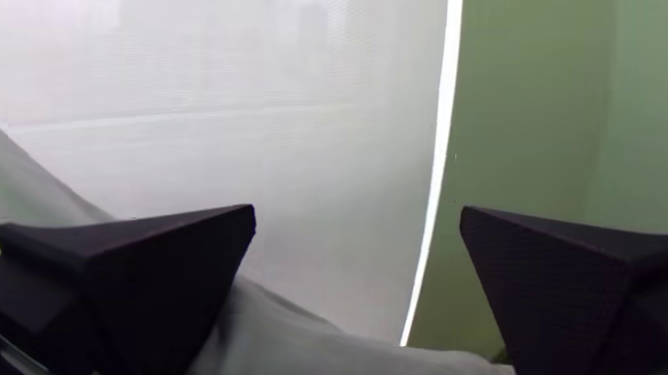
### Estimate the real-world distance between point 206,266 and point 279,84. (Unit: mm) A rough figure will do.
245 millimeters.

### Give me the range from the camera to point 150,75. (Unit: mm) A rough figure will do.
236 millimeters.

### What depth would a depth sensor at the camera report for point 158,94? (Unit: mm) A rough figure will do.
245 millimeters.

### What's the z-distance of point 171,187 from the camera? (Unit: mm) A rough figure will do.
277 millimeters.

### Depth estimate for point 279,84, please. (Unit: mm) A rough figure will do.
295 millimeters.

